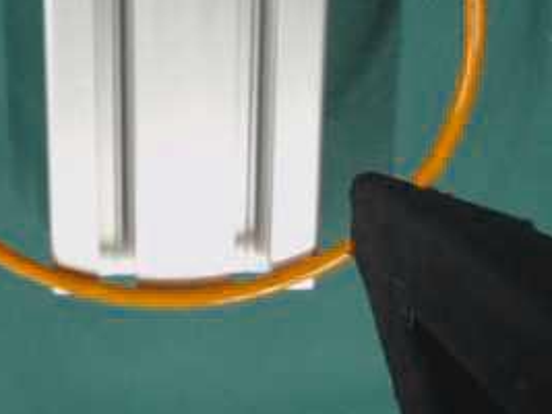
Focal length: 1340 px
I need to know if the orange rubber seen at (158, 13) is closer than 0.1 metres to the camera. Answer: no
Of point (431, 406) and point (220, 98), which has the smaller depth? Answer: point (431, 406)
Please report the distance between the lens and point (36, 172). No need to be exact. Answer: roughly 0.32 metres
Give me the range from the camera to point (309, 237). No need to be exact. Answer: roughly 0.32 metres
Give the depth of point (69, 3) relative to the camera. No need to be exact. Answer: roughly 0.28 metres
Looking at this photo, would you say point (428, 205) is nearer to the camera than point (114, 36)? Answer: yes
